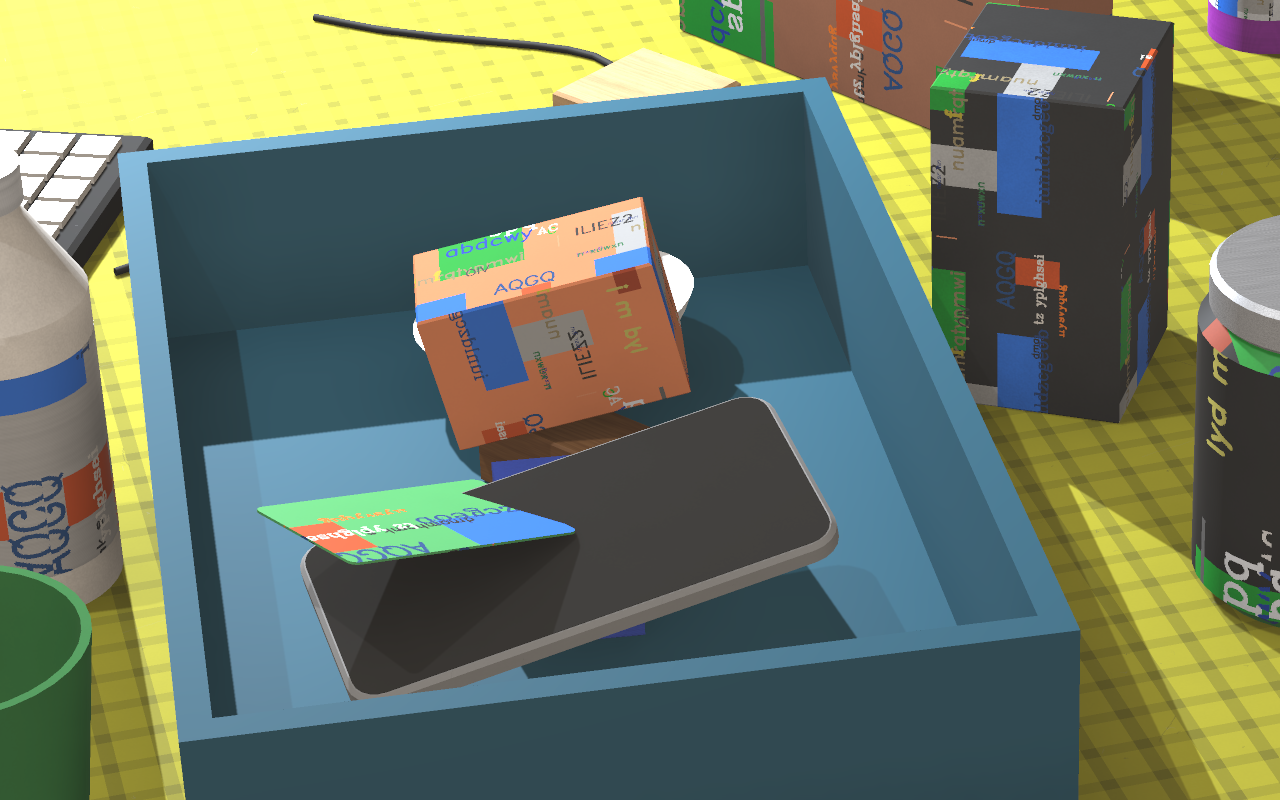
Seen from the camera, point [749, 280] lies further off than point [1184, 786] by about 1 foot.
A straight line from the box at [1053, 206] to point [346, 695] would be 1 foot long.
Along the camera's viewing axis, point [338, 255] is 5 feet out.
